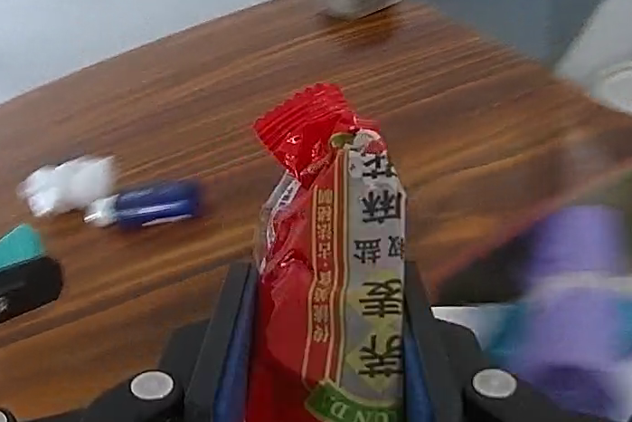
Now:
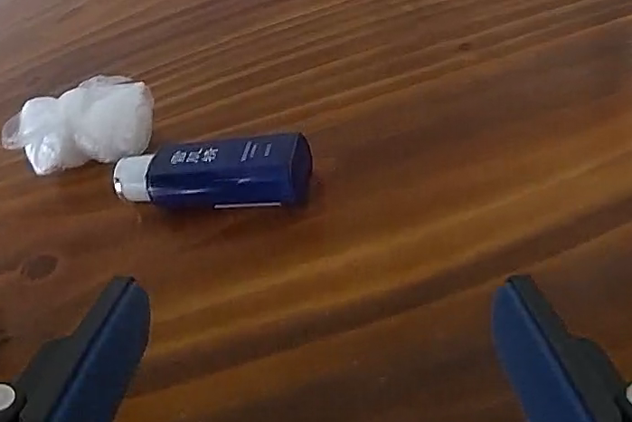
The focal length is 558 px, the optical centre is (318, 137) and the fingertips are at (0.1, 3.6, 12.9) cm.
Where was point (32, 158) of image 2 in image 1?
[33, 206]
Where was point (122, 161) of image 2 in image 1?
[97, 203]
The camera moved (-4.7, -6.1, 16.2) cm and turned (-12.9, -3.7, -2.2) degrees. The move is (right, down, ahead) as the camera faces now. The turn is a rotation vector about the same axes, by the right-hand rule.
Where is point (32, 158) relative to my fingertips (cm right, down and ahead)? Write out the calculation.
Same point in image 1: (33, 206)
Lens distortion: significant, but it mostly cancels in the depth
With the camera's turn undone = (33, 206) rotated by (12.9, 3.7, 2.2) degrees = (77, 70)
Disparity in y = 70 - 158 = -88 px
Pixels from centre = 70 - 137 = -67 px
Depth = (focal length × move down - pixels from centre × move ahead) / disparity = (558 × (-6.1) - (-67) × 16.2) / (-88) = (-3403.8 - (-1085.4)) / (-88) = -2318.4 / (-88) = 26.3 cm
Right of the camera ≈ -14.9 cm
Down from the camera ≈ 1.1 cm
From the fingertips = (right, down, depth) - fingertips = (-14.9, 1.1, 26.3) - (0.1, 3.6, 12.9) = (-15.0, -2.5, 13.4) cm
Between the fingers? no
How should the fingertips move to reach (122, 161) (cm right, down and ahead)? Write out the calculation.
Same point in image 1: (97, 203)
Lens distortion: significant, but it mostly cancels in the depth
With the camera's turn undone = (97, 203) rotated by (12.9, 3.7, 2.2) degrees = (138, 69)
Disparity in y = 69 - 161 = -92 px
Pixels from centre = 69 - 137 = -68 px
Depth = (focal length × move down - pixels from centre × move ahead) / disparity = (558 × (-6.1) - (-68) × 16.2) / (-92) = (-3403.8 - (-1101.6)) / (-92) = -2302.2 / (-92) = 25.0 cm
Right of the camera ≈ -9.2 cm
Down from the camera ≈ 1.1 cm
From the fingertips = (right, down, depth) - fingertips = (-9.2, 1.1, 25.0) - (0.1, 3.6, 12.9) = (-9.3, -2.5, 12.1) cm
Between the fingers? no
